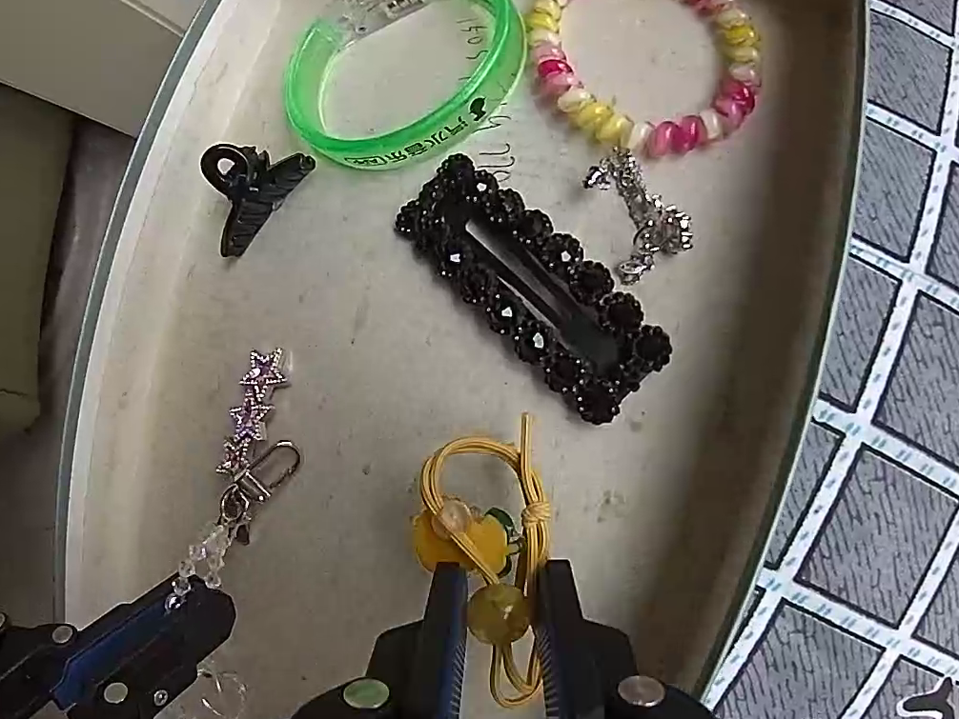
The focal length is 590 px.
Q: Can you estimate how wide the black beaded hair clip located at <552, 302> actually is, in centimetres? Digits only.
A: 3.0
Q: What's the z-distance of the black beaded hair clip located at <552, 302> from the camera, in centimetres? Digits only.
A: 13.8
